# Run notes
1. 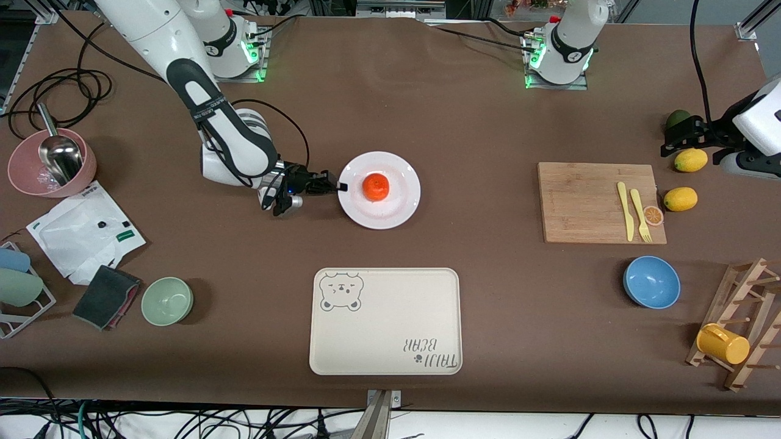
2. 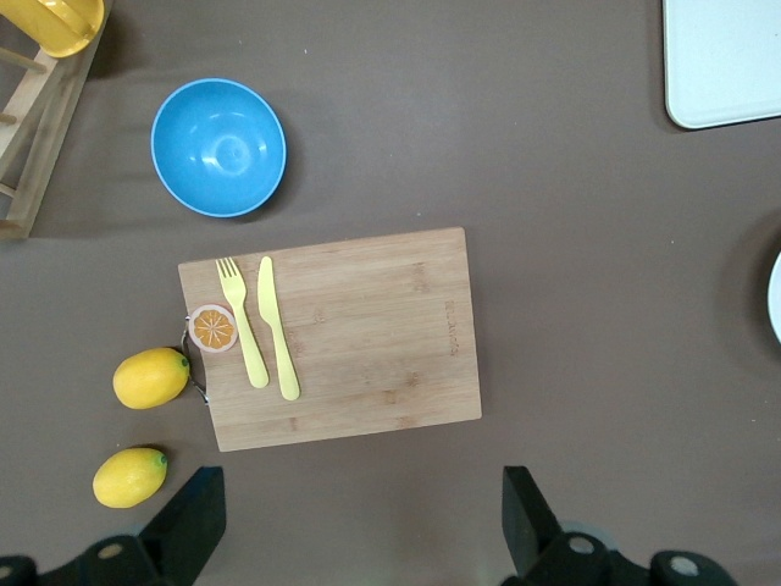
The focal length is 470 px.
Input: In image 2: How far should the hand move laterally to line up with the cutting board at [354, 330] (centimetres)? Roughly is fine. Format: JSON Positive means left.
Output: {"left_cm": 4}
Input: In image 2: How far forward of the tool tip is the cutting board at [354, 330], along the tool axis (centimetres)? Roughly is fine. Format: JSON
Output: {"estimate_cm": 39}
